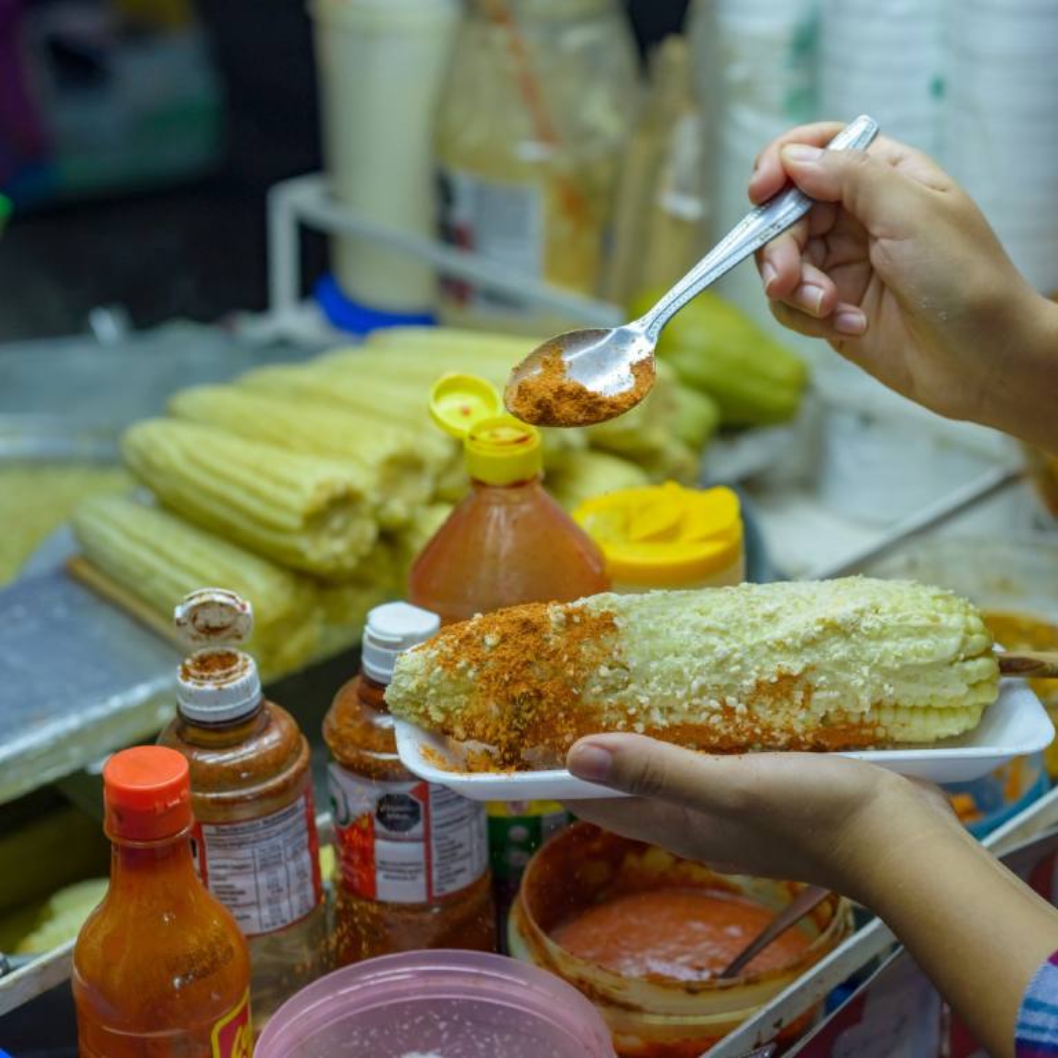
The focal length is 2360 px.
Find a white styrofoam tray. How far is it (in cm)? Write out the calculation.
Pixel: (931, 765)
Edge pixels: (411, 770), (1049, 736)
Span in pixels = √((1049 - 411)² + (770 - 736)²) = 639 px
Real span ≈ 21.3 cm
Distance = focal length · real span / span in pixels = 2360 · 21.3 / 639 = 78.7 cm
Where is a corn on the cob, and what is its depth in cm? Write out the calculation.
Pixel: (707, 671)
Edge pixels: (391, 683), (992, 657)
Span in pixels = √((992 - 391)² + (683 - 657)²) = 602 px
Real span ≈ 20.6 cm
Distance = focal length · real span / span in pixels = 2360 · 20.6 / 602 = 80.8 cm
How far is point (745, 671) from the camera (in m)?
0.809
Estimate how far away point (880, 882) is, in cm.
74.8
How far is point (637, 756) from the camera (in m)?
0.742
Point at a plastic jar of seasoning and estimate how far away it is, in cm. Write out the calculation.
Pixel: (251, 798)
Edge pixels: (204, 588), (292, 991)
Span in pixels = √((292 - 204)² + (991 - 588)²) = 412 px
Real span ≈ 14.2 cm
Distance = focal length · real span / span in pixels = 2360 · 14.2 / 412 = 81.3 cm
